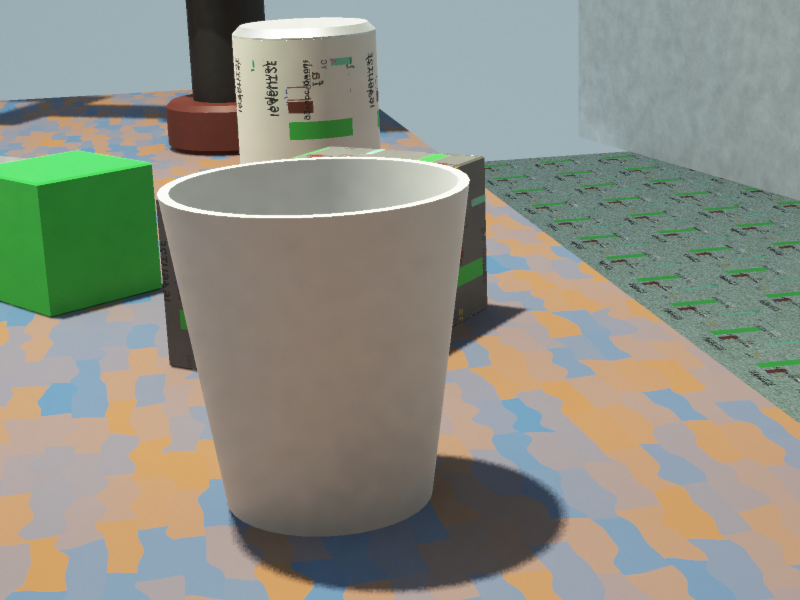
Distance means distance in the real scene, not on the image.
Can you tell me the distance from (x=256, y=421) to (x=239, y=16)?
660 mm

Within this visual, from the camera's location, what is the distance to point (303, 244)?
36.3 centimetres

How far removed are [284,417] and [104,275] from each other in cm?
27.6

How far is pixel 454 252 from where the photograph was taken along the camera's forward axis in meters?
0.393

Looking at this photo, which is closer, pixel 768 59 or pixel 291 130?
pixel 291 130

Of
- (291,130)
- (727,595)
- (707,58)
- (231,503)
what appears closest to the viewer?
(727,595)

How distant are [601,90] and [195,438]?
517.2 cm

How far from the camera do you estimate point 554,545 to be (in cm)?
38.8

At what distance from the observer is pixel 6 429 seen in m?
0.490

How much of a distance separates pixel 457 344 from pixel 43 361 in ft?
0.535

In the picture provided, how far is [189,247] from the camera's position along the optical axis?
379 mm

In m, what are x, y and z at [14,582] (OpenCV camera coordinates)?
(-0.102, 0.075, 0.378)

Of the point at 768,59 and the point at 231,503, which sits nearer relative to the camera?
the point at 231,503

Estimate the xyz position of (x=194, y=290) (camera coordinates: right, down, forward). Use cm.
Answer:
(-5.5, -0.3, 38.5)

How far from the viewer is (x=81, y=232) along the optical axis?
0.626 meters

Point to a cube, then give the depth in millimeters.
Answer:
[76, 232], 624 millimeters

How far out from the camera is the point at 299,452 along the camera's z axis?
38.8 cm

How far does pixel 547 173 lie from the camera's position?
5004 mm
